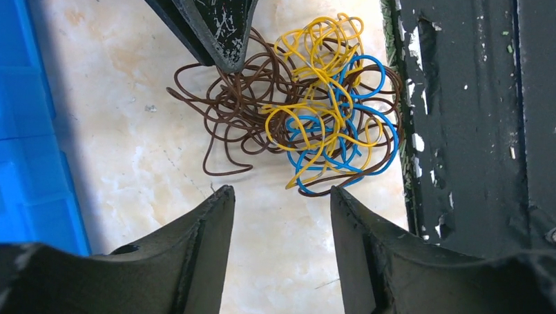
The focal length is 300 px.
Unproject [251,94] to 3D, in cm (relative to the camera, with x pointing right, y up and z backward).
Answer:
(-1.8, 4.2, -20.0)

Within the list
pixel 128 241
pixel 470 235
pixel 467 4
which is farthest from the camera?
pixel 128 241

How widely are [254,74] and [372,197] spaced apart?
113mm

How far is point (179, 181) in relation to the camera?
0.221m

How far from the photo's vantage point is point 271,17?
19.0 cm

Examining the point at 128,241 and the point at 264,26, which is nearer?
the point at 264,26

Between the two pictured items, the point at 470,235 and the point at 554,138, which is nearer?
the point at 554,138

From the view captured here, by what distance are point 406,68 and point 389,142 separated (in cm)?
4.6

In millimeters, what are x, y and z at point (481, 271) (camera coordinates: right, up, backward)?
(28, -16, -40)

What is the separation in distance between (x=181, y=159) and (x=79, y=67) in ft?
0.333

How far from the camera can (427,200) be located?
0.193 m

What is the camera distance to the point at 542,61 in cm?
16.3

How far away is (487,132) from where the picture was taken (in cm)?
17.8

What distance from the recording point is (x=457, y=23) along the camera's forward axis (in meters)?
0.171

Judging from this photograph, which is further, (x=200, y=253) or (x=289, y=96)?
(x=289, y=96)

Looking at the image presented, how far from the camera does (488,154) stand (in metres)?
0.180

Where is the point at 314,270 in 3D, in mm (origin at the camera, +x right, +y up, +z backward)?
(27, -82, -215)

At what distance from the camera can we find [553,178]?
172 mm

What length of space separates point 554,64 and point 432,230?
11.7cm

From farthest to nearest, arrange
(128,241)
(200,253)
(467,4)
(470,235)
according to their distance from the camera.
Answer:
(128,241)
(470,235)
(467,4)
(200,253)

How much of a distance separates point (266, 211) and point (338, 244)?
0.094 m

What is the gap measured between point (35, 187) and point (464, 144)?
269 mm

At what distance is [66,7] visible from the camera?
0.212 m
